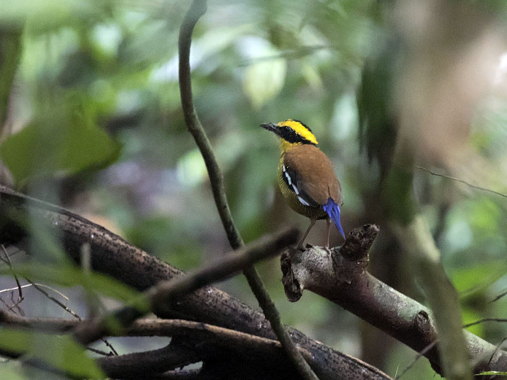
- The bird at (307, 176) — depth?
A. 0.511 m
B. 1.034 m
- B
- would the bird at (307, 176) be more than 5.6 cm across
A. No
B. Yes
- B
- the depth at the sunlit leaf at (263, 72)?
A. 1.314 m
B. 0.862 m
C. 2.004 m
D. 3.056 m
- A
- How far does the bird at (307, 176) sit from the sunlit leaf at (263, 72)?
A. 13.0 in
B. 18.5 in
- A
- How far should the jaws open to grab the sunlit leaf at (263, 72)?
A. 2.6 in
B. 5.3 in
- A
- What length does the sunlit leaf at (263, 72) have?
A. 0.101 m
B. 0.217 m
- A
